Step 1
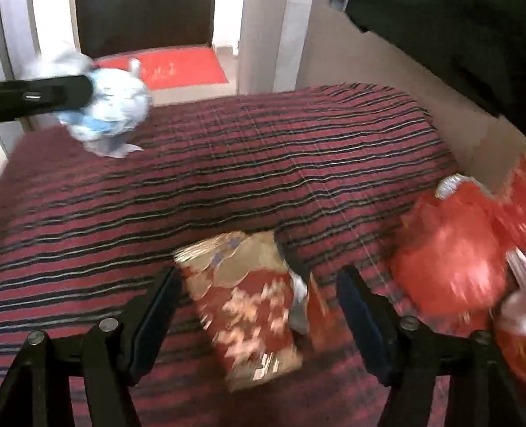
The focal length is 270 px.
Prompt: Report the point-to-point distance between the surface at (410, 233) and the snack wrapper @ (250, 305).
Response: Roughly 10.5 centimeters in a straight line.

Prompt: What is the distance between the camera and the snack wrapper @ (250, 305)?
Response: The camera is 14.4 centimeters from the snack wrapper @ (250, 305).

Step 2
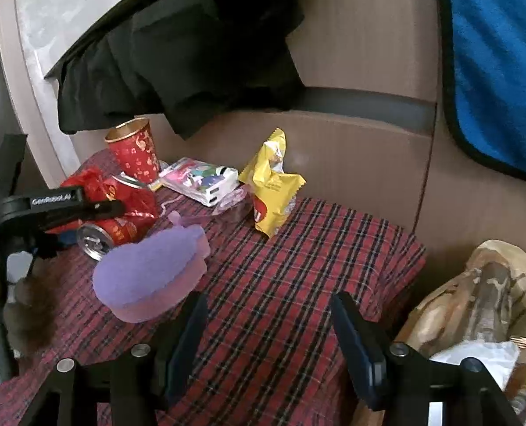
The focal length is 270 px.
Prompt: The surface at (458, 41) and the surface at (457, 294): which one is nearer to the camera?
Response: The closer one is the surface at (458, 41).

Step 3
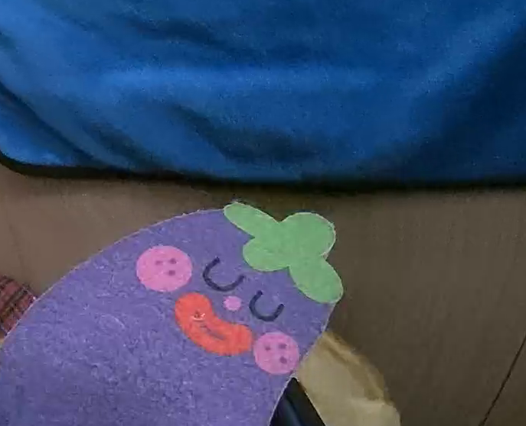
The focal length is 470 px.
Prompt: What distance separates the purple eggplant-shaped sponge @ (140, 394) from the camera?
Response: 9.3 centimeters.

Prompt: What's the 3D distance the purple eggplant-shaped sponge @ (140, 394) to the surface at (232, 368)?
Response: Around 2.2 centimeters, point to point.

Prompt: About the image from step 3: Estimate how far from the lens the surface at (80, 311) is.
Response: Depth: 10.4 centimeters.

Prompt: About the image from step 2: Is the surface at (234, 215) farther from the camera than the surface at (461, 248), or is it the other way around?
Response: I think the surface at (234, 215).

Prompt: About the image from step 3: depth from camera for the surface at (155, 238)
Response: About 12.4 centimeters.

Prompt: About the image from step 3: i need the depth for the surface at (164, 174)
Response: It's roughly 24.7 centimeters from the lens.

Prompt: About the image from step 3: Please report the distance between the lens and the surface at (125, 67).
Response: Close to 22.1 centimeters.

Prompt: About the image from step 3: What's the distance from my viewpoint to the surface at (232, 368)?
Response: Approximately 10.2 centimeters.

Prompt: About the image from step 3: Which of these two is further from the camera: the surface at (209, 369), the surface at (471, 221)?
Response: The surface at (471, 221) lies farther out.

